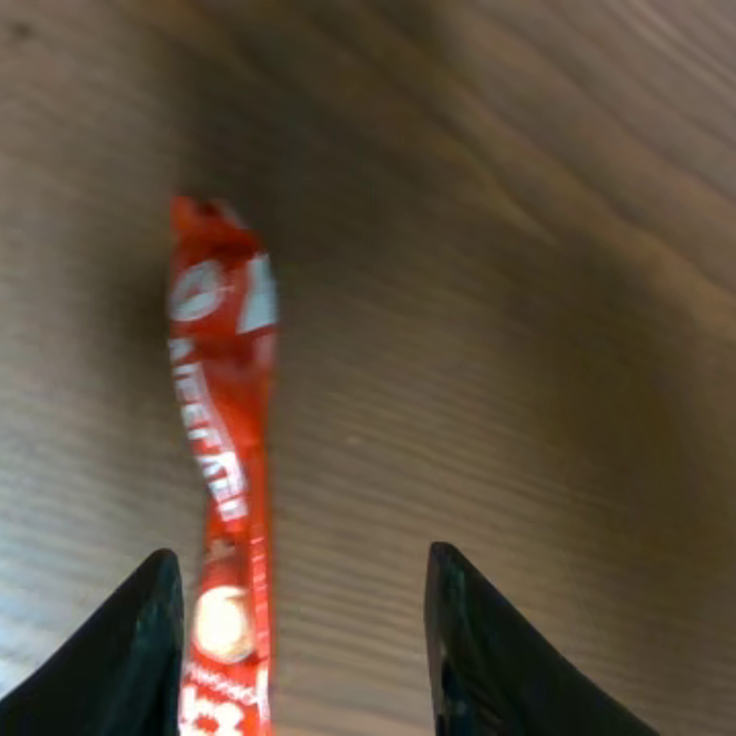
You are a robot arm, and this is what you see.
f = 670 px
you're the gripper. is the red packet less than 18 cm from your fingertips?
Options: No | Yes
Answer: Yes
